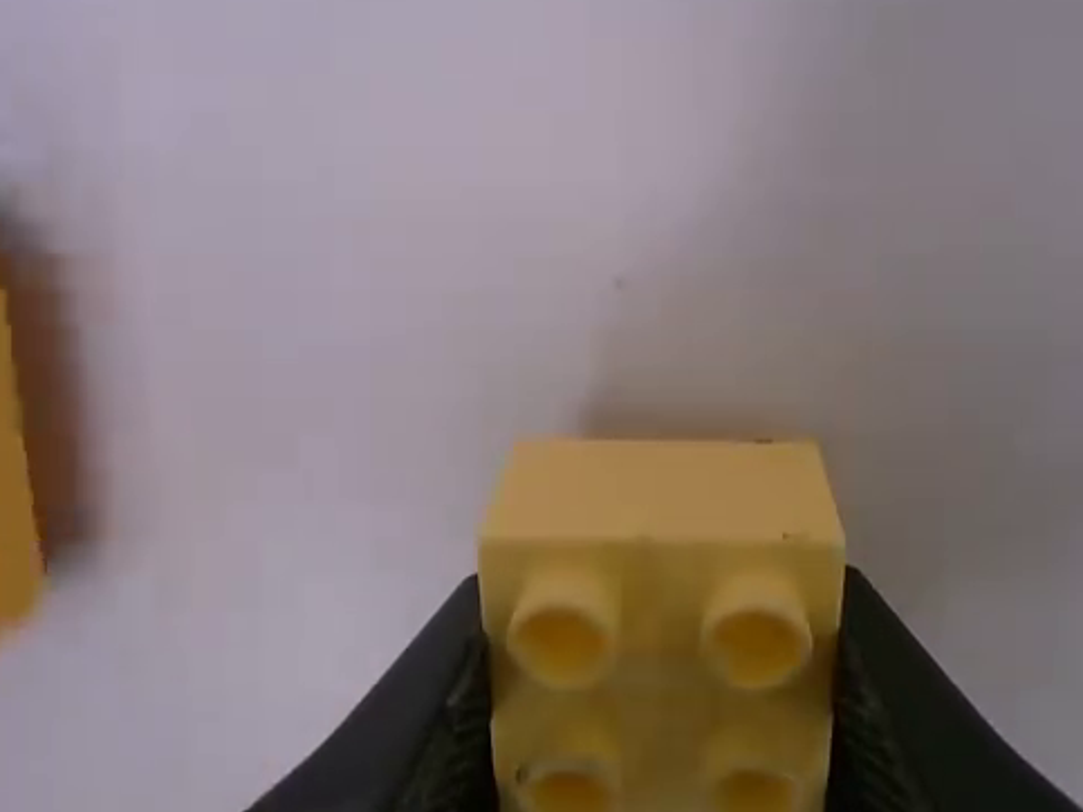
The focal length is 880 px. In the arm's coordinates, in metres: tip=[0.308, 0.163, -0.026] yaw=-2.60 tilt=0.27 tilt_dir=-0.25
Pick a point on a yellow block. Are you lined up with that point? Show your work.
Yellow block: at (664, 503)
Spot straight below the gripper: (666, 622)
Error right in the picture ≈ 0.002 m
Error up in the picture ≈ 0.020 m
Picture right, in the arm's axes = (cos(yaw), sin(yaw)) = (cos(-2.60), sin(-2.60)) = (-0.857, -0.516)
Picture up, in the arm's axes = (-sin(yaw), cos(yaw)) = (0.516, -0.857)
Move = error right × picture right + error up × picture up = 0.002 × (-0.857, -0.516) + 0.020 × (0.516, -0.857) = (0.009, -0.018) m
New position = tip + move = (0.308, 0.163) + (0.009, -0.018) = (0.317, 0.145) m
Distance to move = √(0.009² + (-0.018)²) = 0.02012 m
Lined up (within 0.02 m)? 0.02012 ≥ 0.02, so no
